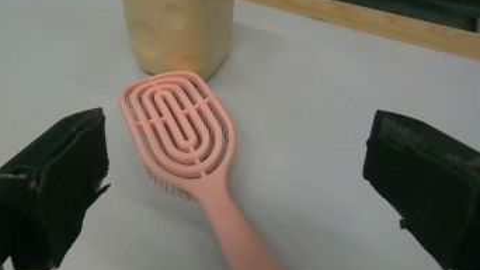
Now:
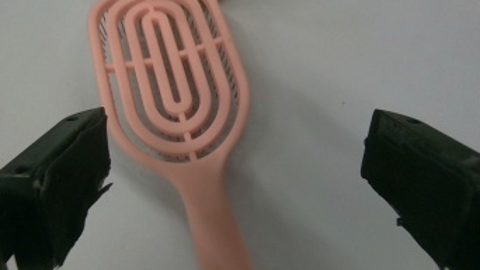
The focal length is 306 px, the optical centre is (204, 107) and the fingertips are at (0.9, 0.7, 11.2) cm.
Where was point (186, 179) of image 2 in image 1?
[201, 189]
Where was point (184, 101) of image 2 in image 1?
[191, 139]
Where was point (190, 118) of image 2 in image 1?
[197, 149]
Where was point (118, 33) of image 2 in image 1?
[140, 104]
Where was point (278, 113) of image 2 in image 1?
[257, 148]
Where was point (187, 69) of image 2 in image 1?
[190, 120]
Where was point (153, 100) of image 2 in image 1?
[170, 140]
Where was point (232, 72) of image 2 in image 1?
[220, 117]
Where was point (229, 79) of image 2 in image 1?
[219, 122]
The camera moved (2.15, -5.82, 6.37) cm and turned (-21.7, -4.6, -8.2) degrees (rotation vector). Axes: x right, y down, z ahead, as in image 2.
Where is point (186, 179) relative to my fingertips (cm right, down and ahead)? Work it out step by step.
Same point in image 1: (201, 189)
Lens distortion: small
Without the rotation = (201, 189) rotated by (21.7, 4.6, 8.2) degrees = (222, 72)
Disparity in y = 72 - 179 = -107 px
Pixels from centre = 72 - 107 = -35 px
Depth = (focal length * move down - pixels from centre * move ahead) / disparity = (306 * (-5.82) - (-35) * 6.37) / (-107) = (-1780.92 - (-222.95)) / (-107) = -1557.97 / (-107) = 14.6 cm
Right of the camera = (x - centre x) * depth / focal length = (186 - 204) * 14.6 / 306 = -0.9 cm
Down from the camera = (y - centre y) * depth / focal length = (179 - 107) * 14.6 / 306 = 3.4 cm
From the fingertips = (right, down, depth) - fingertips = (-0.9, 3.4, 14.6) - (0.9, 0.7, 11.2) = (-1.8, 2.7, 3.4) cm
Between the fingers? no
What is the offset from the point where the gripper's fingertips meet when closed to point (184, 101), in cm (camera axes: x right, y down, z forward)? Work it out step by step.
Same point in image 1: (191, 139)
Lens distortion: small
Without the rotation = (191, 139) rotated by (21.7, 4.6, 8.2) degrees = (220, 21)
Disparity in y = 21 - 101 = -80 px
Pixels from centre = 21 - 107 = -86 px
Depth = (focal length * move down - pixels from centre * move ahead) / disparity = (306 * (-5.82) - (-86) * 6.37) / (-80) = (-1780.92 - (-547.82)) / (-80) = -1233.1 / (-80) = 15.4 cm
Right of the camera = (x - centre x) * depth / focal length = (184 - 204) * 15.4 / 306 = -1.0 cm
Down from the camera = (y - centre y) * depth / focal length = (101 - 107) * 15.4 / 306 = -0.3 cm
From the fingertips = (right, down, depth) - fingertips = (-1.0, -0.3, 15.4) - (0.9, 0.7, 11.2) = (-1.9, -1.0, 4.2) cm
Between the fingers? no
